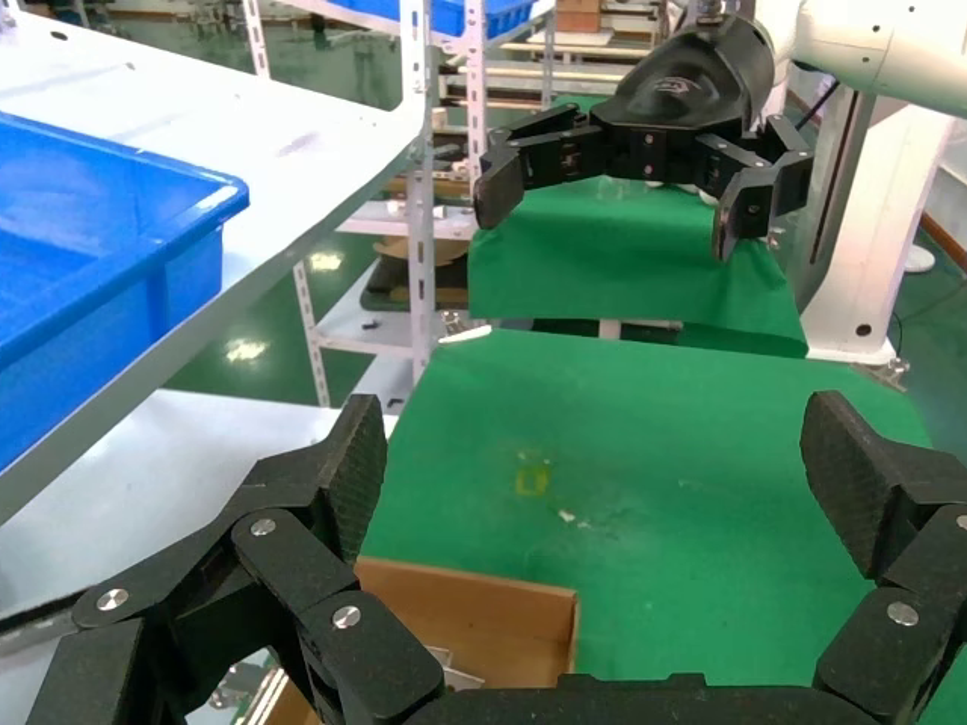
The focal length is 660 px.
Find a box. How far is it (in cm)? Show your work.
Location: (503, 620)
Edge pixels: (456, 668), (471, 574)
Apparent size = √((471 - 456)² + (668 - 574)²) = 95 px
Actual size ≈ 7.0 cm
Depth = focal length × actual size / apparent size = 660 × 7.0 / 95 = 48.6 cm
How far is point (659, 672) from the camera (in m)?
0.494
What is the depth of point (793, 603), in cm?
55.2
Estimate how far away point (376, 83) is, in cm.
406.5
